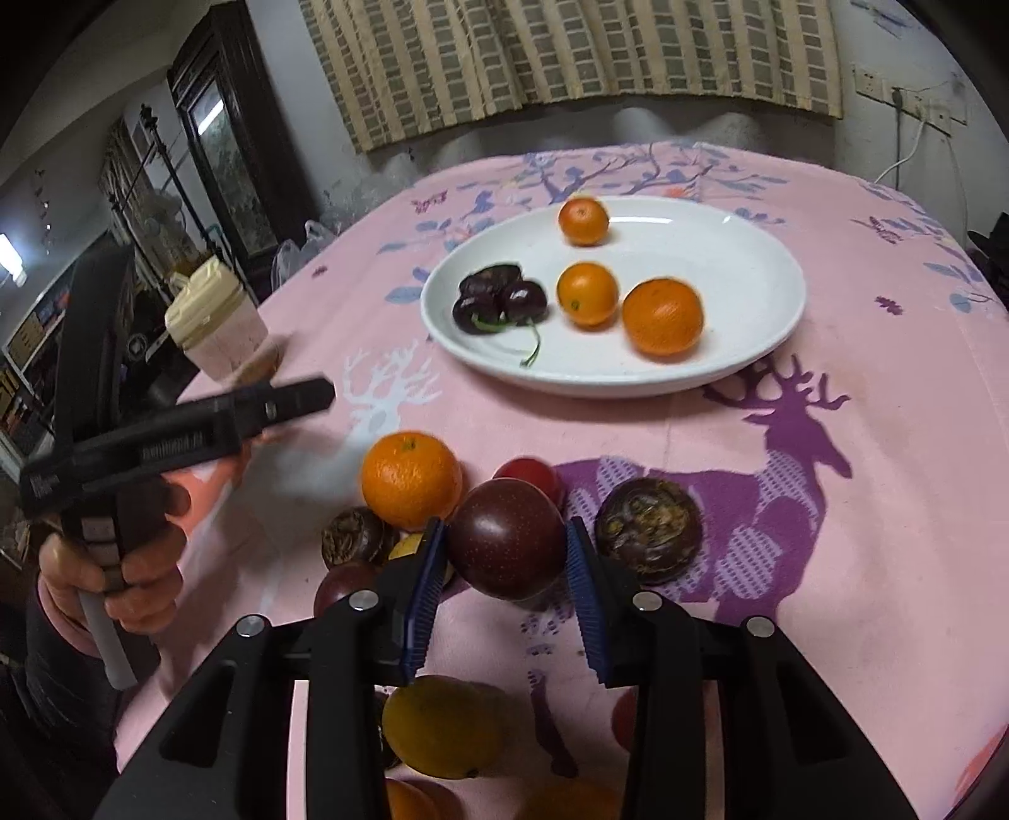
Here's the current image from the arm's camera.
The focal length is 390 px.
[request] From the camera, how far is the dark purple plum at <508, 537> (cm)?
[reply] 11.0 cm
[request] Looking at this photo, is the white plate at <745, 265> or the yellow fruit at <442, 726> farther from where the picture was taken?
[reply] the white plate
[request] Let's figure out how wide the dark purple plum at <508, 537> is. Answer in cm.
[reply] 3.9 cm
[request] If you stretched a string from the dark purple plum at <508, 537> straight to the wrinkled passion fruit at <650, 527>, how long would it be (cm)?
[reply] 5.4 cm
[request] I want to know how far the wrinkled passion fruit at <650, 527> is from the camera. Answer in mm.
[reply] 128 mm
